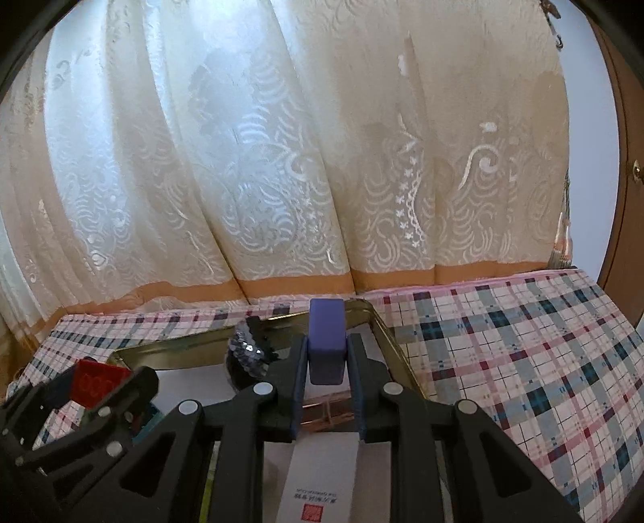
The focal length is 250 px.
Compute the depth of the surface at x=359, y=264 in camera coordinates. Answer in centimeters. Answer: Looks like 28.7 cm.
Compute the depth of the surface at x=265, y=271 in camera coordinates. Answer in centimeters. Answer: Looks like 29.7 cm.
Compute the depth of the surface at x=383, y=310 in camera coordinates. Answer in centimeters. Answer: Looks like 27.1 cm.
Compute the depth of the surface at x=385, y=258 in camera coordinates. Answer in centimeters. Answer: Looks like 27.6 cm.
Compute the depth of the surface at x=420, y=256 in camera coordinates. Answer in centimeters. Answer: Looks like 26.9 cm.
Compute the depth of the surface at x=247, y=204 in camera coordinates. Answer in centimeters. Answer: Looks like 24.2 cm.
